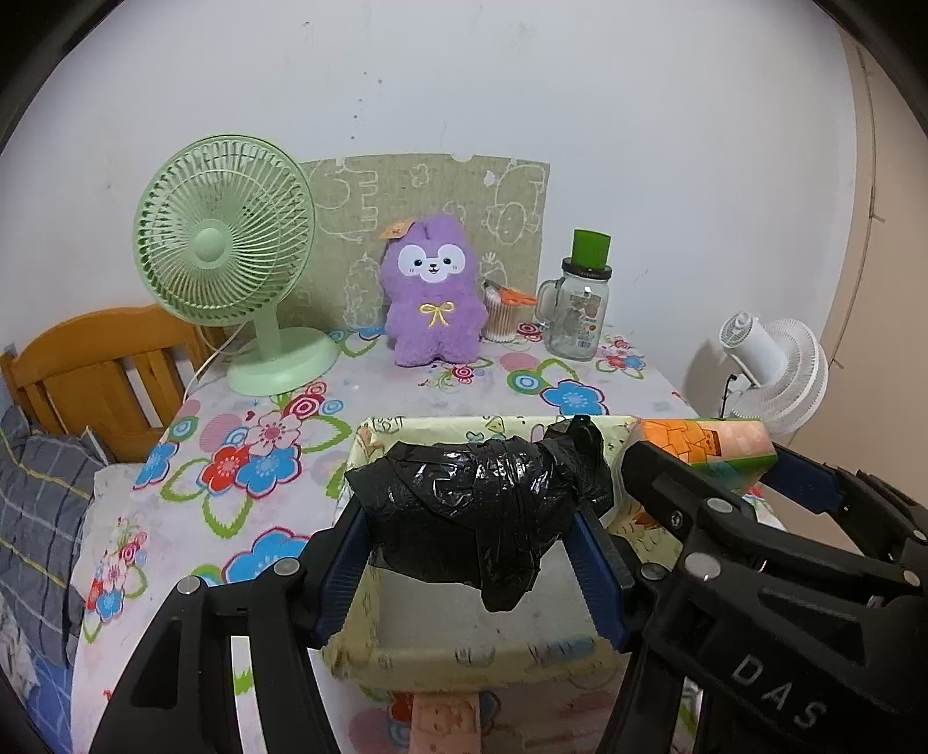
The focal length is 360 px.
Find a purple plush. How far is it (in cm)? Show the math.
Location: (436, 315)
Endpoints: (387, 295), (476, 286)
Size in pixels = √((476 − 387)² + (295 − 286)²) = 89 px
Physical size ≈ 12.0 cm
Depth = focal length × physical size / size in pixels = 360 × 12.0 / 89 = 48.5 cm
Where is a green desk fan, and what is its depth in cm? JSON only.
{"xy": [227, 216], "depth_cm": 24.4}
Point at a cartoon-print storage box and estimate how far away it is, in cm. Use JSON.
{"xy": [410, 634], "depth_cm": 19.5}
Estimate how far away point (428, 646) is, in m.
0.189
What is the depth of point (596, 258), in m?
0.425
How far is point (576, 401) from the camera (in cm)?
42.3
